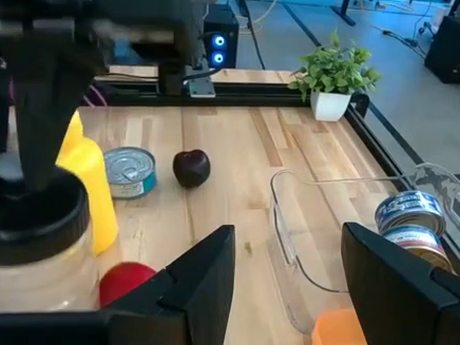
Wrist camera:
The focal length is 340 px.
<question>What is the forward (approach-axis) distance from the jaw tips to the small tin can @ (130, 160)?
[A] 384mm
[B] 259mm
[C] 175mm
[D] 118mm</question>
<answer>A</answer>
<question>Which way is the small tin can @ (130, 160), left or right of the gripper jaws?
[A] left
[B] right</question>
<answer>A</answer>
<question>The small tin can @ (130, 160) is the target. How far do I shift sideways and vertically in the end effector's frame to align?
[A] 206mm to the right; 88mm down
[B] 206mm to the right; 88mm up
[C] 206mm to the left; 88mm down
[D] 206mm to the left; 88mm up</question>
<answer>C</answer>
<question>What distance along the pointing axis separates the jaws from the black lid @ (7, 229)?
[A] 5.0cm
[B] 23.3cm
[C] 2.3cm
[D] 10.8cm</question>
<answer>A</answer>
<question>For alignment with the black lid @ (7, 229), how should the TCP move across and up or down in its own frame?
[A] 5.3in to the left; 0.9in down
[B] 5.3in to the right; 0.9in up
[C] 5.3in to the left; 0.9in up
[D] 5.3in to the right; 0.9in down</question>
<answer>A</answer>
